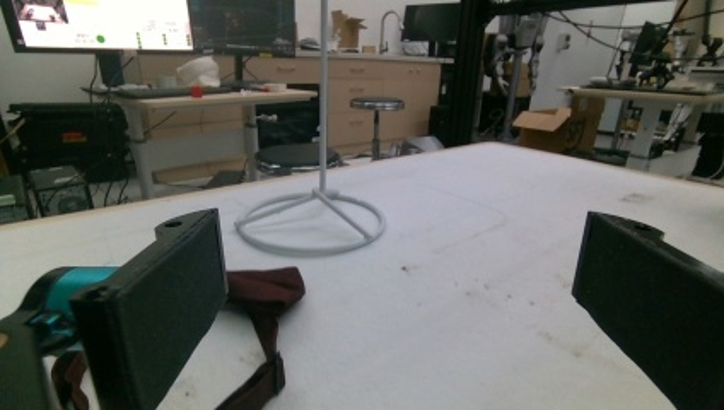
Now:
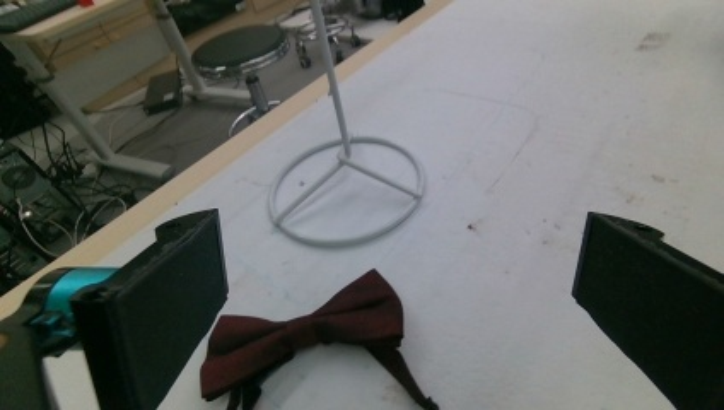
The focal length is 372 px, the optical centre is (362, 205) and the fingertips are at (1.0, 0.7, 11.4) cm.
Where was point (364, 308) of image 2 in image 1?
[268, 282]
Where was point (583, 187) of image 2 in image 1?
[525, 267]
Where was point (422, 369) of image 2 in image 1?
[292, 349]
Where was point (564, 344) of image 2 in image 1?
[445, 368]
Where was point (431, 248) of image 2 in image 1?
[359, 272]
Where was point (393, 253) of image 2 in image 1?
[322, 268]
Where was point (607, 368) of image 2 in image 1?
[480, 397]
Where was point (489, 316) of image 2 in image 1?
[382, 329]
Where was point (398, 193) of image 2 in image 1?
[354, 233]
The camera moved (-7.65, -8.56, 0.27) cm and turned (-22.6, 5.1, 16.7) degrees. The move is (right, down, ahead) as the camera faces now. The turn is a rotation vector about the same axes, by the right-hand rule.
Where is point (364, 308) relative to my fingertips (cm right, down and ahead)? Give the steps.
Same point in image 1: (268, 282)
Lens distortion: small
Corrected for the turn = (268, 282) rotated by (22.6, -5.1, -16.7) degrees = (239, 165)
Parallax in y = 165 - 308 = -143 px
Pixels from centre = 165 - 205 = -40 px
Depth = (focal length * move down - pixels from centre * move ahead) / parallax = (372 * (-8.56) - (-40) * 0.27) / (-143) = (-3184.32 - (-10.8)) / (-143) = -3173.52 / (-143) = 22.2 cm
Right of the camera = (x - centre x) * depth / focal length = (364 - 362) * 22.2 / 372 = 0.1 cm
Down from the camera = (y - centre y) * depth / focal length = (308 - 205) * 22.2 / 372 = 6.1 cm
From the fingertips = (right, down, depth) - fingertips = (0.1, 6.1, 22.2) - (1.0, 0.7, 11.4) = (-0.9, 5.4, 10.8) cm
Between the fingers? no
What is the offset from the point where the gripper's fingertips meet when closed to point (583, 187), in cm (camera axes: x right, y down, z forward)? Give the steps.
Same point in image 1: (525, 267)
Lens distortion: small
Corrected for the turn = (525, 267) rotated by (22.6, -5.1, -16.7) degrees = (481, 75)
Parallax in y = 75 - 187 = -112 px
Pixels from centre = 75 - 205 = -130 px
Depth = (focal length * move down - pixels from centre * move ahead) / parallax = (372 * (-8.56) - (-130) * 0.27) / (-112) = (-3184.32 - (-35.1)) / (-112) = -3149.22 / (-112) = 28.1 cm
Right of the camera ~ 16.9 cm
Down from the camera ~ -1.4 cm
From the fingertips = (right, down, depth) - fingertips = (16.9, -1.4, 28.1) - (1.0, 0.7, 11.4) = (15.9, -2.1, 16.7) cm
Between the fingers? no
